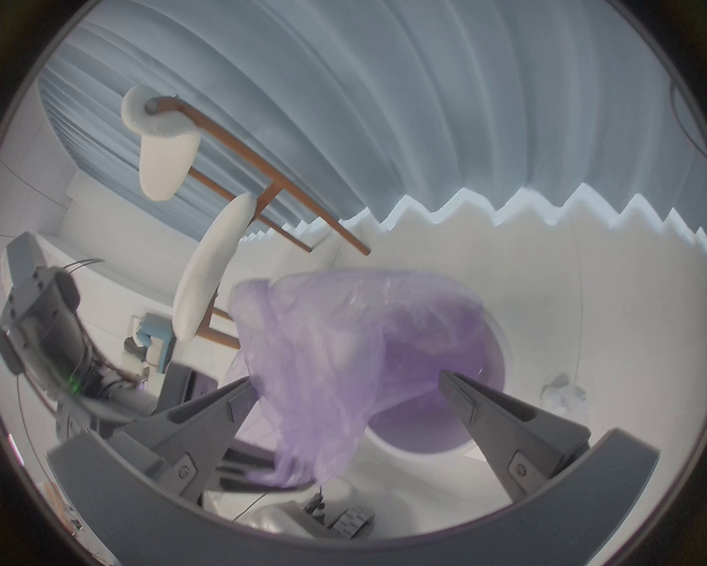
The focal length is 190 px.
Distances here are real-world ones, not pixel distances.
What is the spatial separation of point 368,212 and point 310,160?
311 millimetres

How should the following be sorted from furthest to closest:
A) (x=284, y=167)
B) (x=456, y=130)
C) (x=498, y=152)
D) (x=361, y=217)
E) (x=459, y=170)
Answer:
(x=361, y=217), (x=284, y=167), (x=459, y=170), (x=456, y=130), (x=498, y=152)

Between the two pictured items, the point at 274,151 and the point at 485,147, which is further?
the point at 274,151

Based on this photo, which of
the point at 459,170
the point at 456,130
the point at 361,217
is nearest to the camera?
the point at 456,130

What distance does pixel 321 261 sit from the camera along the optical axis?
82.4 centimetres

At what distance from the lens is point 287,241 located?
3.550ft

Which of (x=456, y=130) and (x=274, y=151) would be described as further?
(x=274, y=151)

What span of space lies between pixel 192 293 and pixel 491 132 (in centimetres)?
64.2

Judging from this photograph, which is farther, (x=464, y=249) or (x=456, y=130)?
(x=464, y=249)

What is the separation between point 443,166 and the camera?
1.447ft

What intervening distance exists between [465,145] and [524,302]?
15.97 inches

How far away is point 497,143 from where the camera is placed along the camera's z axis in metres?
0.273

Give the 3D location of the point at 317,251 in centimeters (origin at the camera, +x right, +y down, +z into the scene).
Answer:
(-16.1, -15.4, 86.8)

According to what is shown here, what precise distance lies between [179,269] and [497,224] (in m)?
3.851

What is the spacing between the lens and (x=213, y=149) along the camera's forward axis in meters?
0.548

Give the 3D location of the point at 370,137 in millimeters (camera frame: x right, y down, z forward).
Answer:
(53, -422, 461)

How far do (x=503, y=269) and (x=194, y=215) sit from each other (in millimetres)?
2223

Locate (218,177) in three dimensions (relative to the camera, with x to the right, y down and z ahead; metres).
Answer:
(-0.626, -0.506, 0.707)

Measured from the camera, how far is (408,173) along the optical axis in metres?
0.499

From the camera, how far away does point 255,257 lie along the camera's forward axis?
51.78 inches

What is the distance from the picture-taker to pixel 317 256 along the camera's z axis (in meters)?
0.854

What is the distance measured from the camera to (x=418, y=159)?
1.336 ft

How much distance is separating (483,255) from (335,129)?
510 millimetres
